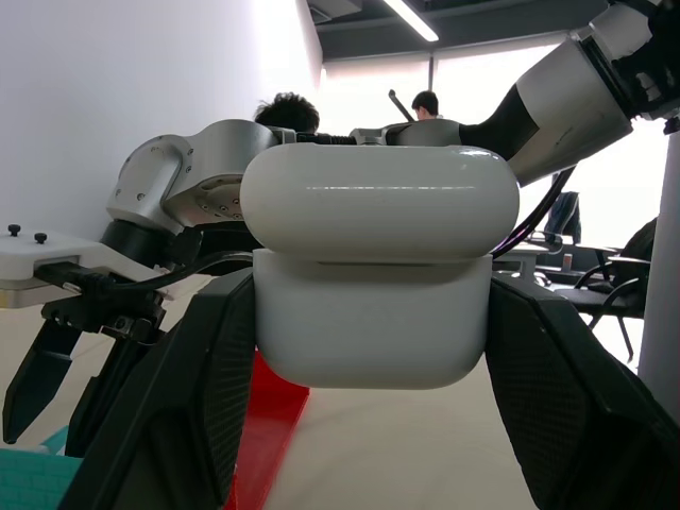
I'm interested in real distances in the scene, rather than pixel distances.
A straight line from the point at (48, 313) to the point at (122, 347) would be 0.041 meters long.
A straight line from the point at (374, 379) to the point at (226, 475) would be 0.033 meters long.
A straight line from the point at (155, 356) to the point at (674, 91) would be 0.302 meters long.
